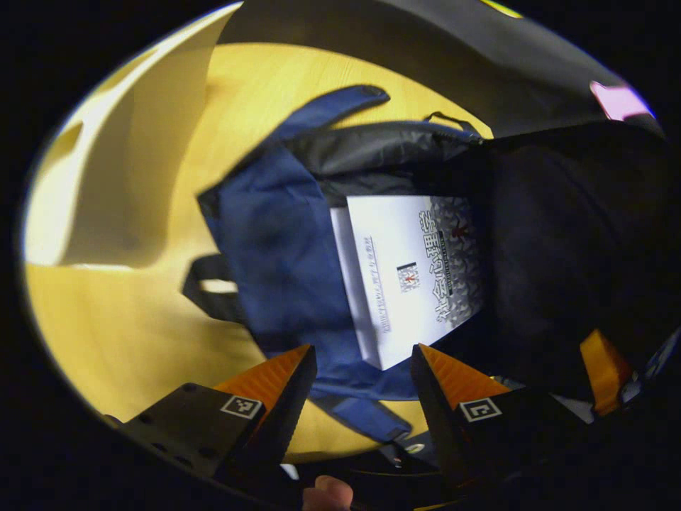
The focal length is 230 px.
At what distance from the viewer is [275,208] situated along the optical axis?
173mm

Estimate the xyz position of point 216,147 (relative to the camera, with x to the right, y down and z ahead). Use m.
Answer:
(-0.137, -0.127, 0.187)

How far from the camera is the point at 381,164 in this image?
19.2 cm

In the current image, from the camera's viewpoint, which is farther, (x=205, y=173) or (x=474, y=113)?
(x=474, y=113)

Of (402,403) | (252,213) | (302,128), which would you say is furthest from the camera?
(402,403)

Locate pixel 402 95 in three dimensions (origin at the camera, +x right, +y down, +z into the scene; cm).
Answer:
(9.8, -33.3, 29.9)

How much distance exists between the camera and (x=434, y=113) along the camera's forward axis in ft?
1.04

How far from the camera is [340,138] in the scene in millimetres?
174

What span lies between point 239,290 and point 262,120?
0.699 ft

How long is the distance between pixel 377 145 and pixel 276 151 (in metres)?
0.09

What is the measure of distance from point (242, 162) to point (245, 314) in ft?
0.49

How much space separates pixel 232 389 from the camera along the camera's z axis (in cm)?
8.1

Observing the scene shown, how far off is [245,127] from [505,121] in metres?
0.59

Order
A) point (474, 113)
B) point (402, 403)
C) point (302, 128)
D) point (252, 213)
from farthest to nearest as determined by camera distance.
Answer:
point (474, 113)
point (402, 403)
point (302, 128)
point (252, 213)

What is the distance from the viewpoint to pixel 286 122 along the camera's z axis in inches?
8.07

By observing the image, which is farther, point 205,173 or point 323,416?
point 323,416

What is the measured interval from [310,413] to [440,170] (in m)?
0.36

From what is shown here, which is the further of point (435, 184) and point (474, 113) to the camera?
point (474, 113)

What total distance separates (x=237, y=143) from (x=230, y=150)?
0.01 m

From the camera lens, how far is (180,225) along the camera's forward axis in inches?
6.75

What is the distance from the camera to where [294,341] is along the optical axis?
18.3 cm

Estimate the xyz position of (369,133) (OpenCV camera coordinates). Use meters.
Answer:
(0.022, -0.123, 0.171)

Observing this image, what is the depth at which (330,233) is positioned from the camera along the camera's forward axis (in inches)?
7.75
